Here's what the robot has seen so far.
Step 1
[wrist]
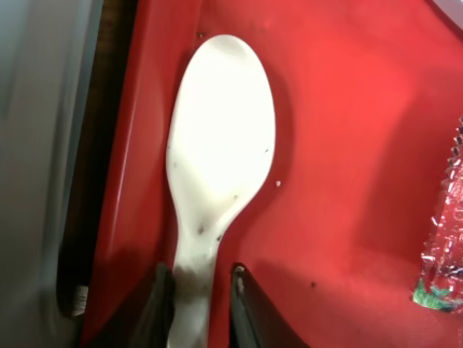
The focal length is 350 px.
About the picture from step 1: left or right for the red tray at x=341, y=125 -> right
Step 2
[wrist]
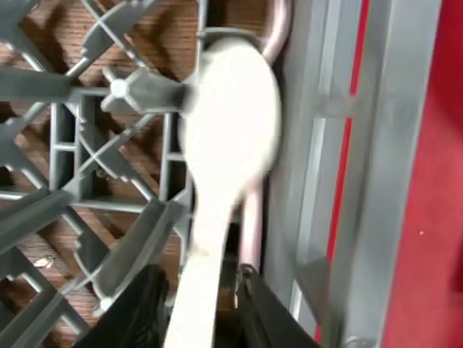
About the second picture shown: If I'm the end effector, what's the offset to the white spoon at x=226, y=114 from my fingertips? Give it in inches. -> right 0.4; up 1.1; forward 2.3
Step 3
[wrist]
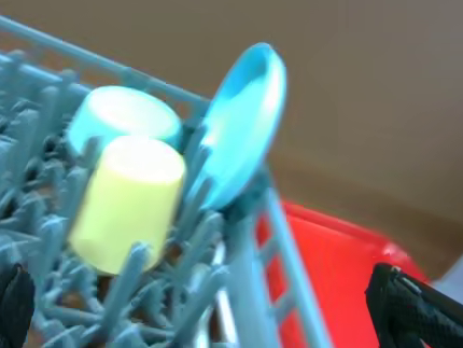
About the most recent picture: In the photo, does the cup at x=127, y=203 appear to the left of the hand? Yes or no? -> Yes
